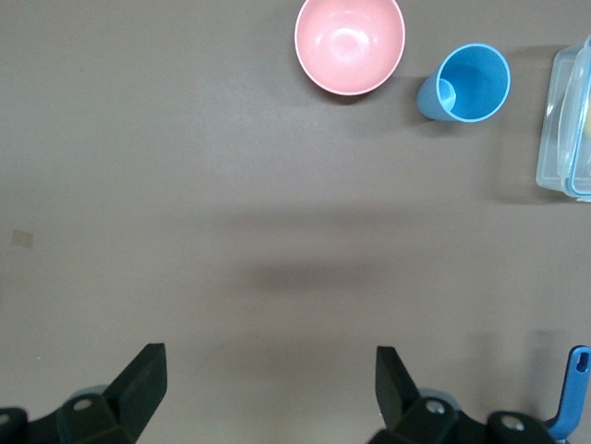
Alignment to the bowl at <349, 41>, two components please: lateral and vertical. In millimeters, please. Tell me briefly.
Move 82 millimeters right and 262 millimeters up to align with the bowl at <349, 41>.
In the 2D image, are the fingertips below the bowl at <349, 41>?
Yes.
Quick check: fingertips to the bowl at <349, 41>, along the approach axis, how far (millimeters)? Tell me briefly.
That'd be 336 millimeters.
